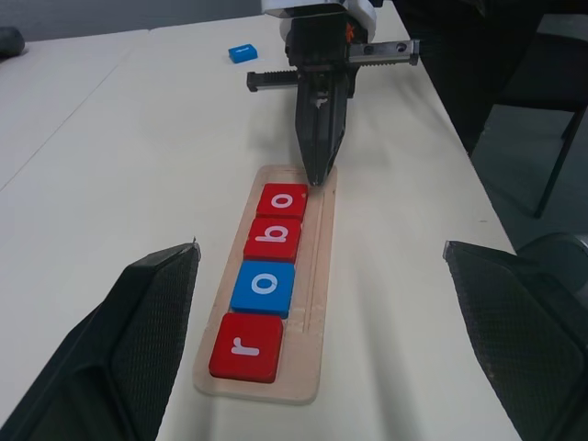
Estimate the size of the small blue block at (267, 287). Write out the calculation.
True size ≈ 3.0 cm
Edge pixels: (235, 283), (291, 291)
Size in the image = √((291 - 235)² + (291 - 283)²) = 57 px
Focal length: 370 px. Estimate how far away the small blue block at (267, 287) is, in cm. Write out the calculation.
Depth = focal length · true size / size in the image = 370 · 3.0 / 57 = 19.5 cm
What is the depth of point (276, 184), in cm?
25.5
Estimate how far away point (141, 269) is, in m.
0.078
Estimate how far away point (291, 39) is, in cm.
22.4
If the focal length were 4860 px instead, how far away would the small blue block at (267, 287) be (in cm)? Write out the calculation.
Depth = focal length · true size / size in the image = 4860 · 3.0 / 57 = 255.8 cm
